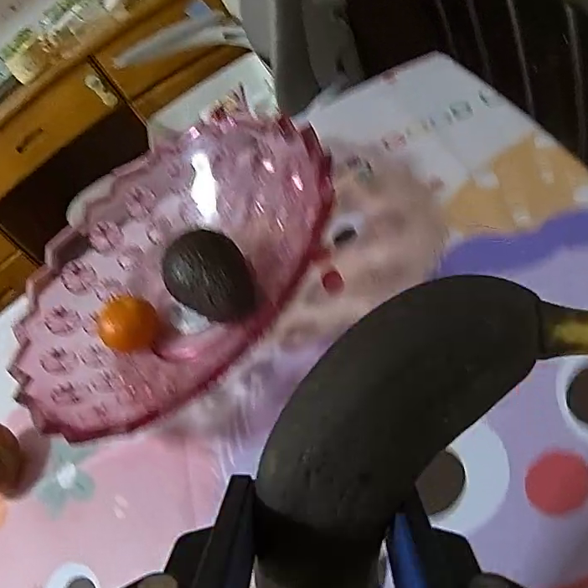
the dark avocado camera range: 33 cm
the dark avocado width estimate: 6 cm
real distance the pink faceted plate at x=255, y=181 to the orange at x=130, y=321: 14 cm
